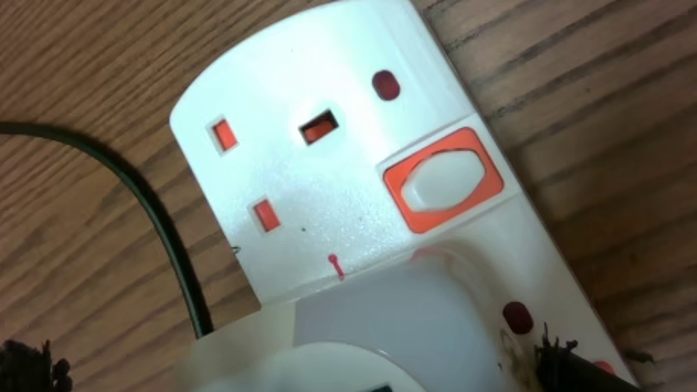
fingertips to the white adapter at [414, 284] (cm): 3
